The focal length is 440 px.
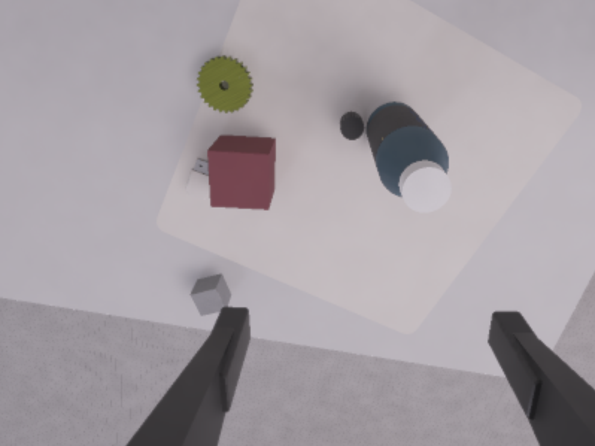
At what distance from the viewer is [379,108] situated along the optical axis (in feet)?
1.272

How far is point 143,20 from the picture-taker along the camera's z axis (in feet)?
1.234

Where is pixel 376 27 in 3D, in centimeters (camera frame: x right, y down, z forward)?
(6.8, -16.6, 36.4)

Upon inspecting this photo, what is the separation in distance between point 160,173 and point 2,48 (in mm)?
167

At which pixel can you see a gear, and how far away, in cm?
[234, 79], 38.1 cm

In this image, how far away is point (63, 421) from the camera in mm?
1657

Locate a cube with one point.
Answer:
[242, 172]

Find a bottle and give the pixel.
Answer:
[409, 157]

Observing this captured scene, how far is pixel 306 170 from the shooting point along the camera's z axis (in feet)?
1.394

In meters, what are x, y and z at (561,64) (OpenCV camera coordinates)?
(0.231, -0.138, 0.367)

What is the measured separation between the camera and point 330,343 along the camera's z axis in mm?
519

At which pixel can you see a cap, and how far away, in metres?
[351, 126], 0.382 metres

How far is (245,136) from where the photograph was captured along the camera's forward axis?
1.351 feet

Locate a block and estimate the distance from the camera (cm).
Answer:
[211,294], 46.2 cm

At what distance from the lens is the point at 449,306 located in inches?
19.10

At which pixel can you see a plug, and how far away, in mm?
(199, 179), 427 mm

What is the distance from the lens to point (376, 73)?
381 millimetres
